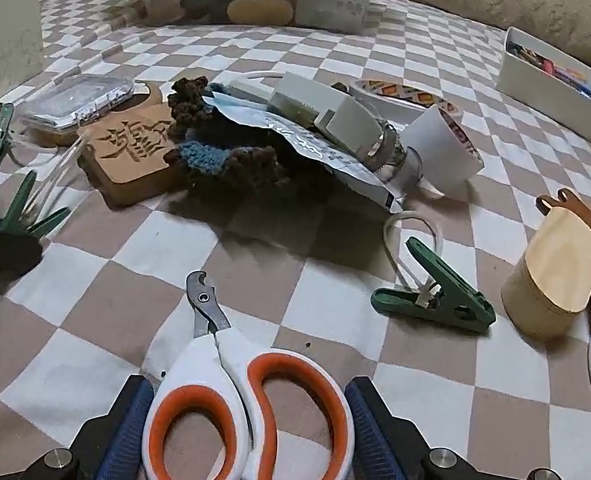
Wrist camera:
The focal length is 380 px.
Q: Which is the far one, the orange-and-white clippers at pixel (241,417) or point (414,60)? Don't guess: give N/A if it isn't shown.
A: point (414,60)
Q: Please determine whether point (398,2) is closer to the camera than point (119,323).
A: no
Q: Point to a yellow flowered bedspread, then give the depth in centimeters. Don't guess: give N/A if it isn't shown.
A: N/A
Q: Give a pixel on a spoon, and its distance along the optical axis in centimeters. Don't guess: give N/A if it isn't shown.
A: N/A
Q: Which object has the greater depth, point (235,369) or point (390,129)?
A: point (390,129)
